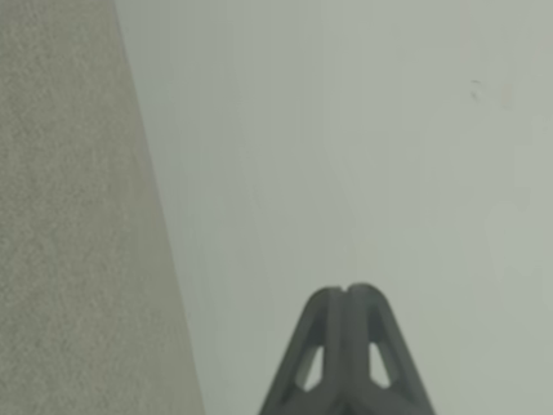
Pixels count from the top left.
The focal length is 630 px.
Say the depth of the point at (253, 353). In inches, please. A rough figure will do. Depth: 29 inches.
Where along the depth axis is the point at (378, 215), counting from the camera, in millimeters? Its depth is about 634 millimeters.
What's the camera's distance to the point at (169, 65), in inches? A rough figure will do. That's 23 inches.
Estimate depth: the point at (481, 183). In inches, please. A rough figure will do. Somewhere near 24 inches.
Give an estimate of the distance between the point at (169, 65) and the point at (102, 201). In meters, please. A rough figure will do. Roughly 0.29 meters in a straight line.
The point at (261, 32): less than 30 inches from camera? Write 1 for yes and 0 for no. 1
